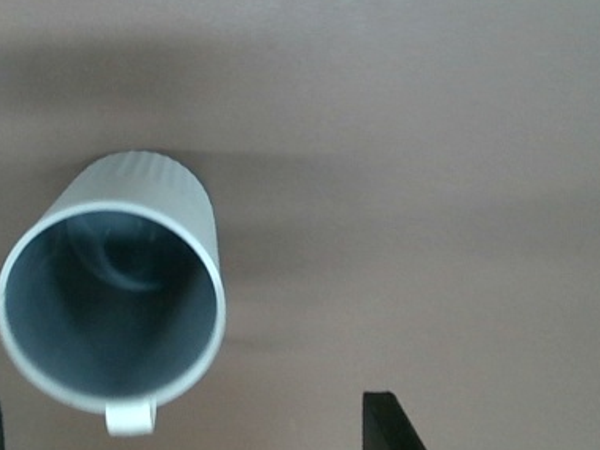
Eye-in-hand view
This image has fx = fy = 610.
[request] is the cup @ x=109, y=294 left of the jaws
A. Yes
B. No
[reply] A
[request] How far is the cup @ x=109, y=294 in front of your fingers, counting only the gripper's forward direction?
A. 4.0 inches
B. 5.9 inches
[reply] B
